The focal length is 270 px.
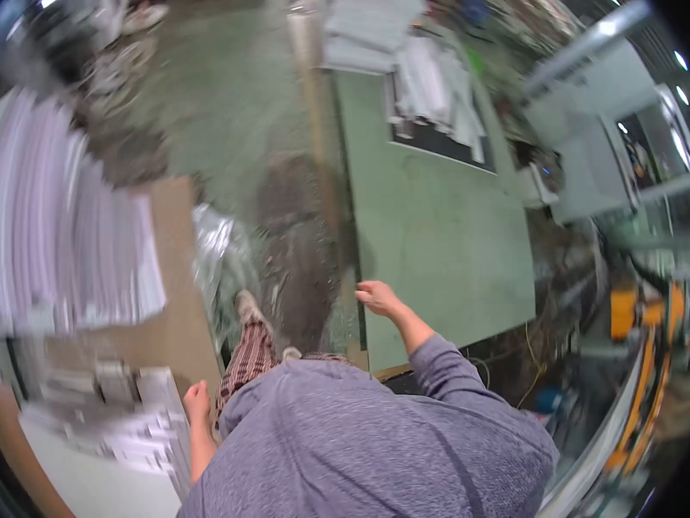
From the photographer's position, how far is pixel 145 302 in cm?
73.7

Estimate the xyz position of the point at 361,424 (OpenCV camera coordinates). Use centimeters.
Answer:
(1.7, 14.7, 20.5)

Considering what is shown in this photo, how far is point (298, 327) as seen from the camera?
1.151 m

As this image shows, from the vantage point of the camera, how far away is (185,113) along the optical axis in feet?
3.304

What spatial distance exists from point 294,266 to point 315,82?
0.958 metres

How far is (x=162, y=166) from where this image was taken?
0.948 metres

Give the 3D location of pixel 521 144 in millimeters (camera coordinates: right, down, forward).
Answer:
(1285, -798, 1469)

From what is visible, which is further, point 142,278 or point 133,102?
point 133,102

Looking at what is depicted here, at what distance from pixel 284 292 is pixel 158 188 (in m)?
0.715

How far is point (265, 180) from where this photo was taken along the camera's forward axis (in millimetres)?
1139

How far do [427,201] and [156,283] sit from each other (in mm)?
1139

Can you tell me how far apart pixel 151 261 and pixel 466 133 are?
161.8cm

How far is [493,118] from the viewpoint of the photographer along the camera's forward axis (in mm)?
1404

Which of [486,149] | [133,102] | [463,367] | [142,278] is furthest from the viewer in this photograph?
[486,149]

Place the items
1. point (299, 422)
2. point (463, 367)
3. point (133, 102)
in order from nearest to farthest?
1. point (299, 422)
2. point (463, 367)
3. point (133, 102)

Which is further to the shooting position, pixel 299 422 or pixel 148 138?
pixel 148 138

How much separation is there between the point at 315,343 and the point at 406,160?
2.979 feet

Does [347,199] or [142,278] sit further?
[347,199]

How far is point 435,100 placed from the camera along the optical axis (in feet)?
3.778

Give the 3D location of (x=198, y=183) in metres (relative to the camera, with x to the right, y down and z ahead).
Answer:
(-0.614, -0.322, 0.973)

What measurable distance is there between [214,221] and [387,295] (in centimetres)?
73.5

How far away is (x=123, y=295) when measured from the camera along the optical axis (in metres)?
0.625

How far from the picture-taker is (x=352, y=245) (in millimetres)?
1206
